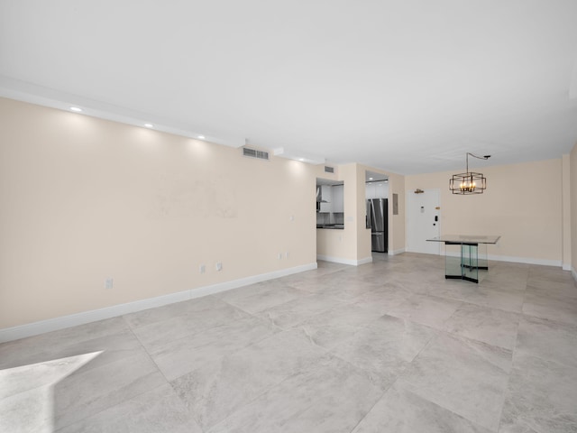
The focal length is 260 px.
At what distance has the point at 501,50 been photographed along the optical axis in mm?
2133

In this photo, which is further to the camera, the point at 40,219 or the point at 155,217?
the point at 155,217

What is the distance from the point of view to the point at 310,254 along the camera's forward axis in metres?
6.18

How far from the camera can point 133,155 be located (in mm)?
3541

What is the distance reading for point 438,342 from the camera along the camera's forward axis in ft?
8.49

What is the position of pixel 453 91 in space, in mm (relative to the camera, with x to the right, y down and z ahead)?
(1818, -1380, 2824)

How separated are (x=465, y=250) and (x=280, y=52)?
632cm

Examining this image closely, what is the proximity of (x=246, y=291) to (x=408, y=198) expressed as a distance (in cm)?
666

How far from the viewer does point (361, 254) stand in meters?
6.80

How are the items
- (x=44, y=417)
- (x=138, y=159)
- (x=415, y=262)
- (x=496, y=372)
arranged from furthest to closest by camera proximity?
1. (x=415, y=262)
2. (x=138, y=159)
3. (x=496, y=372)
4. (x=44, y=417)

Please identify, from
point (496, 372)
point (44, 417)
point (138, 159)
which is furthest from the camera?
point (138, 159)

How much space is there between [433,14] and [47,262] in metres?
4.36

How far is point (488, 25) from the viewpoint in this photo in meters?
1.86

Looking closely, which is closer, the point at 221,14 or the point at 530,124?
the point at 221,14

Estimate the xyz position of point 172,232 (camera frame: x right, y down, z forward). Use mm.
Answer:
(-1771, 241, 3906)

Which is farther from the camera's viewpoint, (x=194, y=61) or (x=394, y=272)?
(x=394, y=272)

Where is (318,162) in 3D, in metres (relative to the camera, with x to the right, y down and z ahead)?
(0.71, -1.25, 5.98)

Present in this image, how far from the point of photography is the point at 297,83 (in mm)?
2643

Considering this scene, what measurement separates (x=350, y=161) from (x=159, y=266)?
4932mm

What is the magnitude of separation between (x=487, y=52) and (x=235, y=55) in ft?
6.99

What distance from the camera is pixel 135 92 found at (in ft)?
9.24

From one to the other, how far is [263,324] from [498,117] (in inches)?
166

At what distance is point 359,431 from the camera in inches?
59.6
